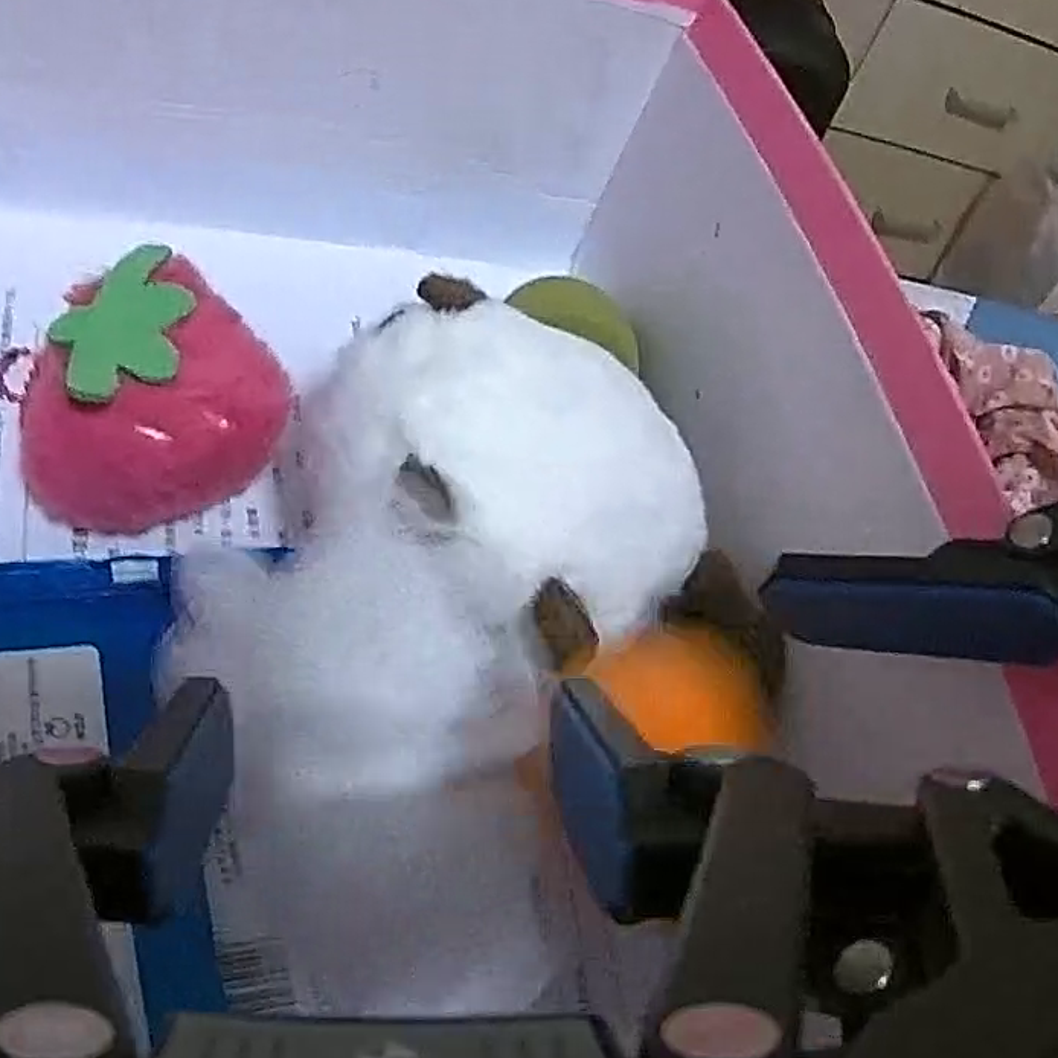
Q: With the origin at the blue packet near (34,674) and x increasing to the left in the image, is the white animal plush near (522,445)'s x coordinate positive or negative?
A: Negative
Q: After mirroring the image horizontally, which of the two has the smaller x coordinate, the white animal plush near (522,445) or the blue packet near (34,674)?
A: The white animal plush
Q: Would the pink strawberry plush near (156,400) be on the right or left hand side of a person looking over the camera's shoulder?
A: Left
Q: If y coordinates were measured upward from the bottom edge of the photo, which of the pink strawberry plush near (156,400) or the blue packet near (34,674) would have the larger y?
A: The pink strawberry plush
